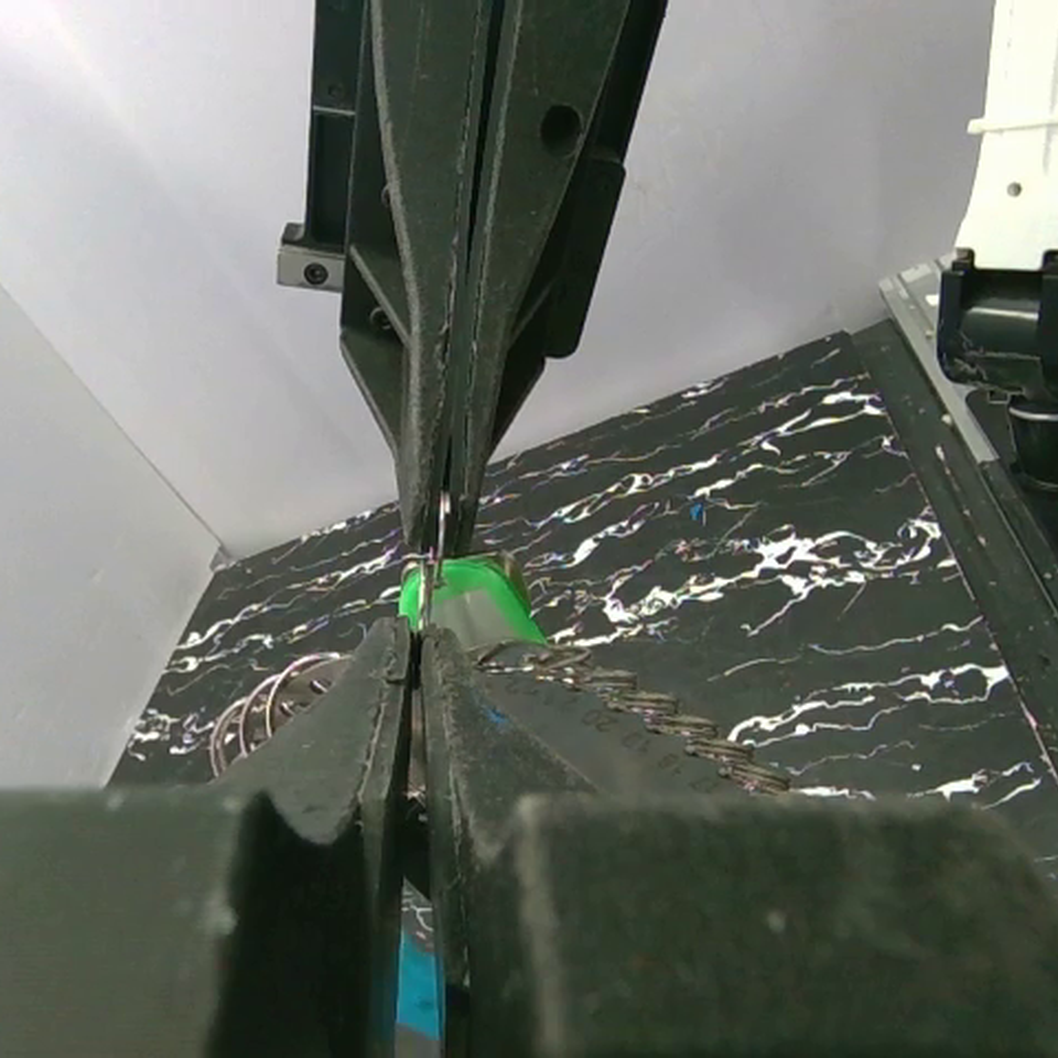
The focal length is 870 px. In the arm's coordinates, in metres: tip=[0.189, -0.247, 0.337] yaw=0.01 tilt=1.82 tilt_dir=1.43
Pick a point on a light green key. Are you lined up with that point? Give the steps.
Light green key: pixel (470, 598)
Where the gripper would land if lowered vertically: (415, 641)
Offset right in the picture ≈ 0.010 m
Offset up in the picture ≈ 0.008 m
Picture right, in the arm's axes = (cos(yaw), sin(yaw)) = (cos(0.01), sin(0.01)) = (1.000, 0.010)
Picture up, in the arm's axes = (-sin(yaw), cos(yaw)) = (-0.010, 1.000)
Move = offset right · picture right + offset up · picture up = 0.010 · (1.000, 0.010) + 0.008 · (-0.010, 1.000) = (0.010, 0.008) m
Goal = tip + move = (0.189, -0.247) + (0.010, 0.008) = (0.199, -0.239) m
Distance to move = √(0.010² + 0.008²) = 0.013 m
Lined up (within 0.02 m)? 0.013 < 0.02, so yes
